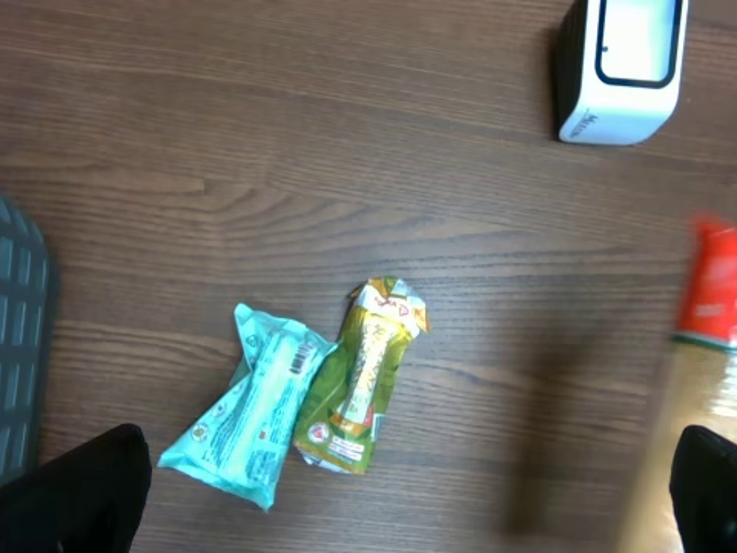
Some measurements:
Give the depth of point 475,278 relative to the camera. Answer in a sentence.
Measured from the camera, point 475,278 is 16.4 inches away.
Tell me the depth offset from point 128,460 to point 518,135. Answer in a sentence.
From the viewpoint, point 518,135 is farther than point 128,460 by approximately 13.9 inches.
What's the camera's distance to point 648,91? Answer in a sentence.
From where the picture was taken, point 648,91 is about 15.5 inches away.
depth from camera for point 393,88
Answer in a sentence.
The distance between the lens and point 393,88 is 17.4 inches.
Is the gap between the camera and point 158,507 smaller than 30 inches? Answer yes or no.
yes
